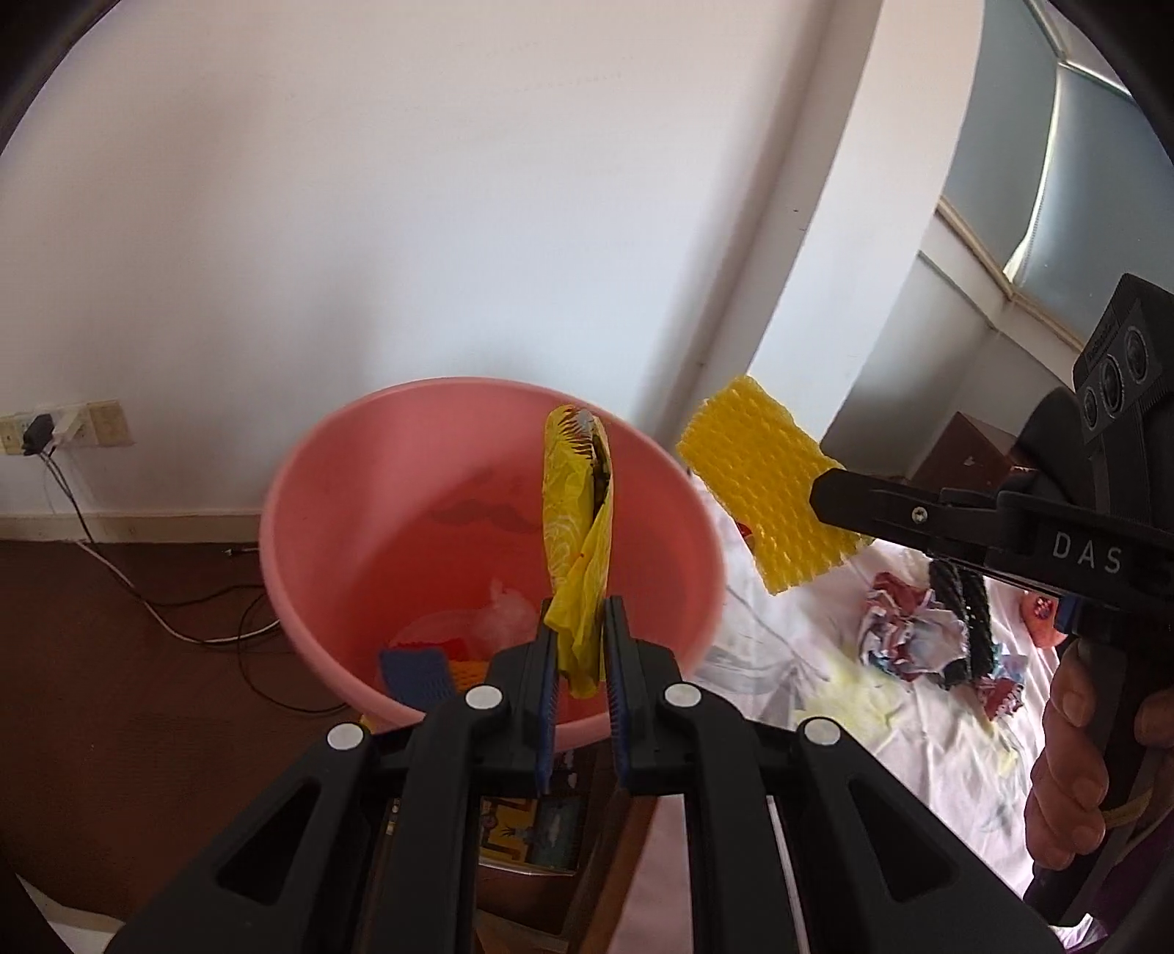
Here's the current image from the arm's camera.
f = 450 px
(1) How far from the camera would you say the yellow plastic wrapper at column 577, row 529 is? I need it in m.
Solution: Around 0.123 m.
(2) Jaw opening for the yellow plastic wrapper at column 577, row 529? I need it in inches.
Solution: Around 0.7 in.
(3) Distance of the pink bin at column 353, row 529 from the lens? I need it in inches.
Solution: Around 10.1 in.
